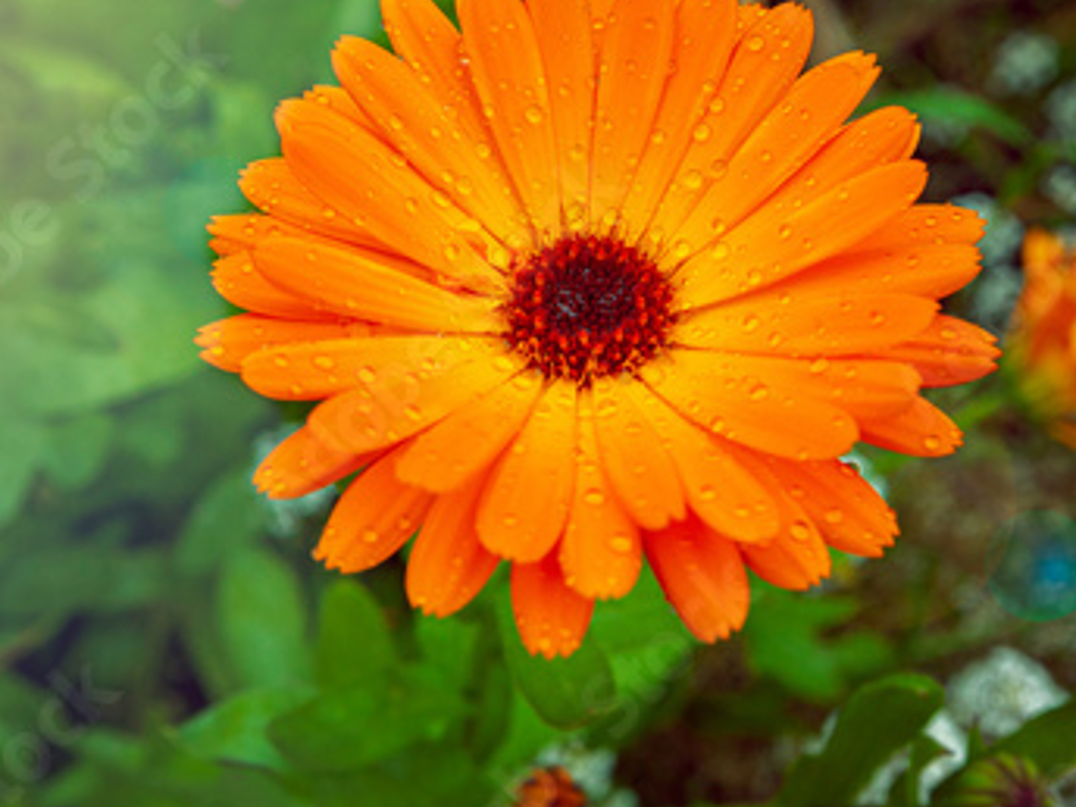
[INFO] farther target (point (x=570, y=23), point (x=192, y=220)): Point (x=192, y=220).
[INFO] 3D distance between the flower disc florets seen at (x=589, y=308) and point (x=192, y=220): 6 centimetres.
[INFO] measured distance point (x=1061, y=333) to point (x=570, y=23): 8 centimetres.
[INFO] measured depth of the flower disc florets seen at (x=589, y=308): 18 centimetres.
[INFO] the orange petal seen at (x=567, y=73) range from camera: 16 centimetres.
